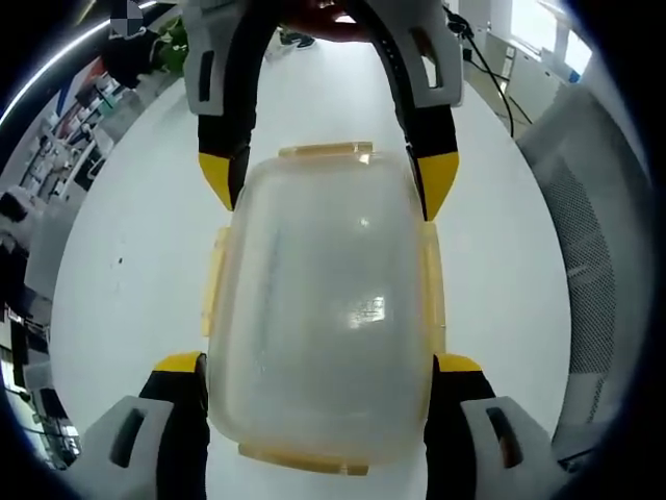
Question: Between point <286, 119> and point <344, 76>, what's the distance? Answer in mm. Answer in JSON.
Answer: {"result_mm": 169}

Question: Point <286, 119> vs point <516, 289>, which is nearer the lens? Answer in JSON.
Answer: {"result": "point <516, 289>"}

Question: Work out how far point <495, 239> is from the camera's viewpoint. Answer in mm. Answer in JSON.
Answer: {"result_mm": 163}

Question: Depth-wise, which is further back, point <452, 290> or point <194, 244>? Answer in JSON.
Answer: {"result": "point <194, 244>"}

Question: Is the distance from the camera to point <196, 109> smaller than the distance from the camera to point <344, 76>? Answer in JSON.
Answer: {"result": true}

